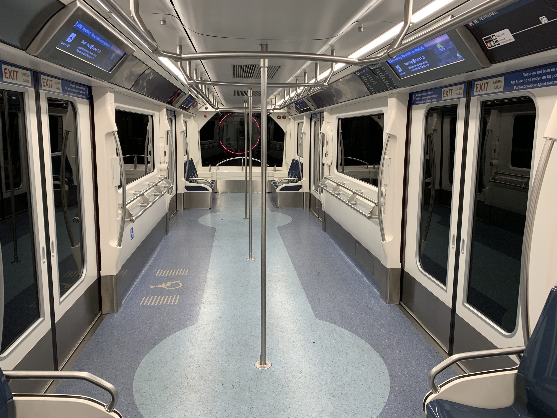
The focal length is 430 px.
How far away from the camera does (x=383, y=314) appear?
15.2 ft

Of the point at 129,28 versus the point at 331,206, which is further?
the point at 331,206

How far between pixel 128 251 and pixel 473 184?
12.9 feet

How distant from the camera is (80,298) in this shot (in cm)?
404

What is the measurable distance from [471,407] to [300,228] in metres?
6.39

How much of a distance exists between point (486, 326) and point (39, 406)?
3.00 meters

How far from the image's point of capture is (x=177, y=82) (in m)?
6.55

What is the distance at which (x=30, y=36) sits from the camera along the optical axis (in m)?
2.36

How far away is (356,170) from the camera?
805 cm

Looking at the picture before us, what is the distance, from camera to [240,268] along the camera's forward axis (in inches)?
238

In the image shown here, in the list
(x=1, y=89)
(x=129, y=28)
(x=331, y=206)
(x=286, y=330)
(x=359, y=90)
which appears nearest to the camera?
(x=129, y=28)

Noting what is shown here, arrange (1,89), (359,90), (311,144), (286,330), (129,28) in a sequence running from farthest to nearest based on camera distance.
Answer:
(311,144) → (359,90) → (286,330) → (1,89) → (129,28)

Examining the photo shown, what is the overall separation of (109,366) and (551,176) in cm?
351

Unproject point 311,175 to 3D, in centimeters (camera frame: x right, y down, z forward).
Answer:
(81, -82, 1050)

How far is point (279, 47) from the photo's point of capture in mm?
3736

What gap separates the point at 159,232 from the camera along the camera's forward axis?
737 cm

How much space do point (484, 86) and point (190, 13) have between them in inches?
87.6

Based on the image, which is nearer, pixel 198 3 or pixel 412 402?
pixel 198 3

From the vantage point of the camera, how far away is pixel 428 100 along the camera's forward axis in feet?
13.7

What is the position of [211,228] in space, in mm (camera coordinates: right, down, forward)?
(-1319, 380, 8453)

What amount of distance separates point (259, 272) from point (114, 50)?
135 inches

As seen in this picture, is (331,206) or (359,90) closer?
(359,90)

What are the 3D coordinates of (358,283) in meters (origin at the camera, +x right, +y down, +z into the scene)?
(1.04, 0.97, 5.55)
